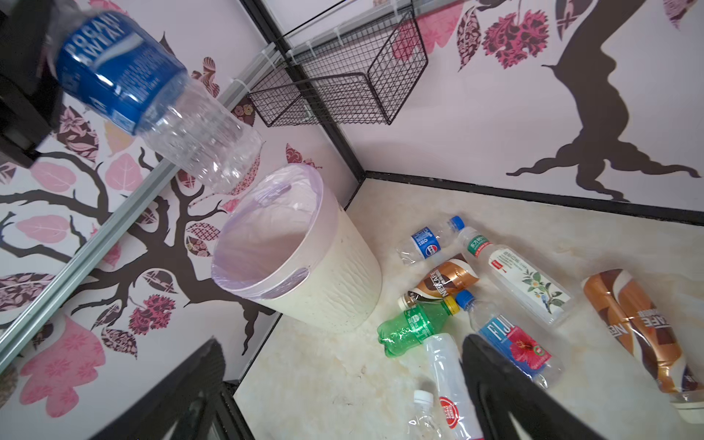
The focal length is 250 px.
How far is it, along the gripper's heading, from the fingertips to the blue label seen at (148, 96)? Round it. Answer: 0.12 metres
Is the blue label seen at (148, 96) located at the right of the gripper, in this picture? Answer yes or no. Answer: no
